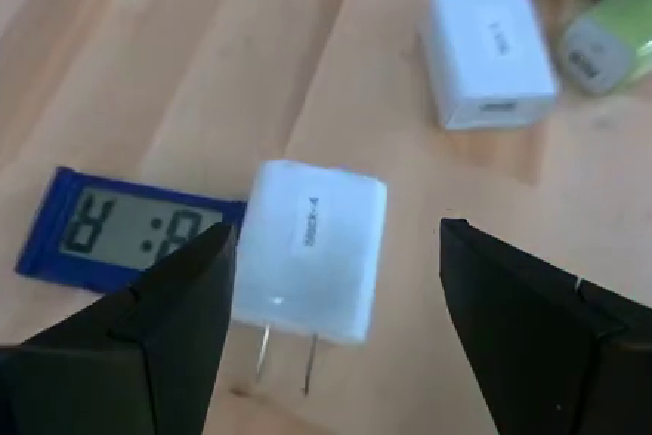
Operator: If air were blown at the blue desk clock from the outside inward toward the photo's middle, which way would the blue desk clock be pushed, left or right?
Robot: right
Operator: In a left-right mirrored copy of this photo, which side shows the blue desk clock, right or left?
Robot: right
